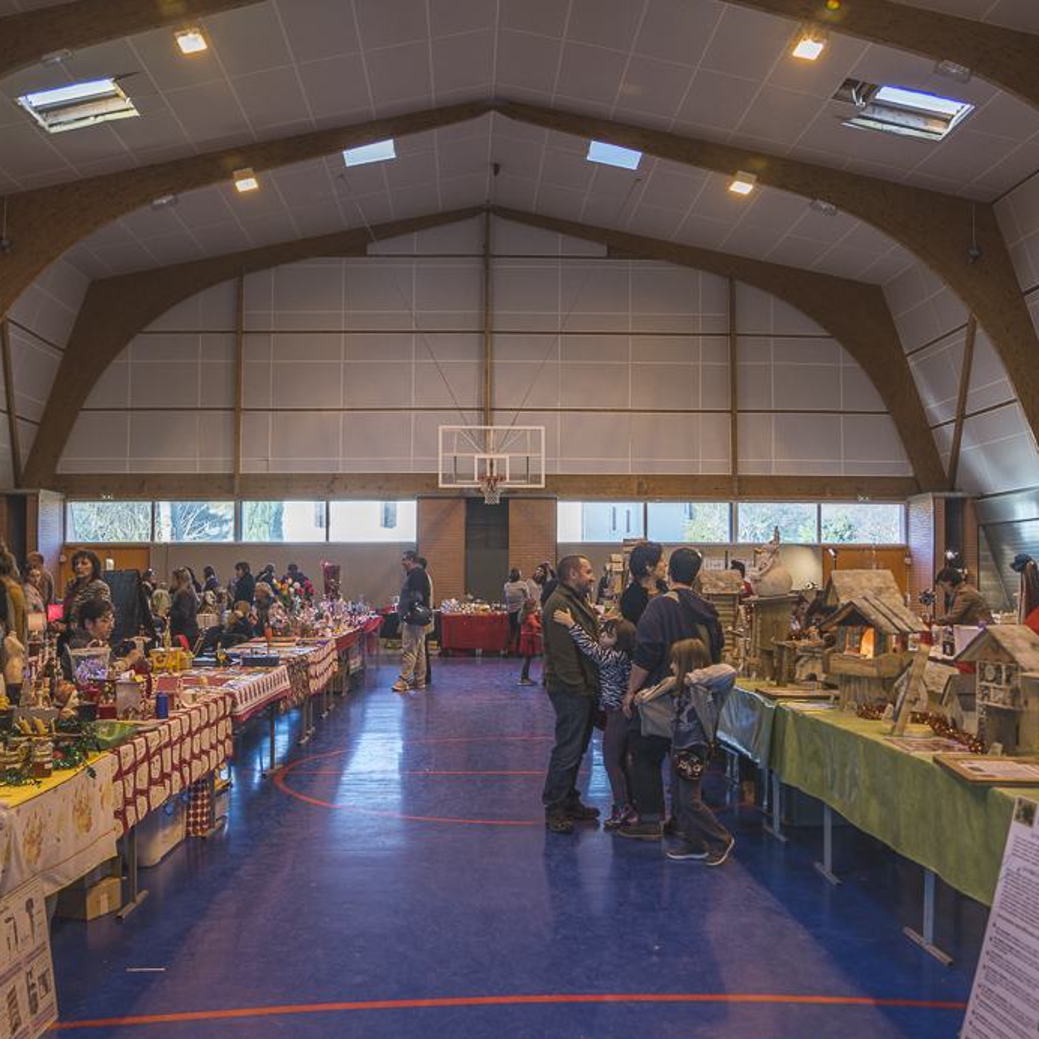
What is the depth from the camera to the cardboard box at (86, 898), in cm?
365.2
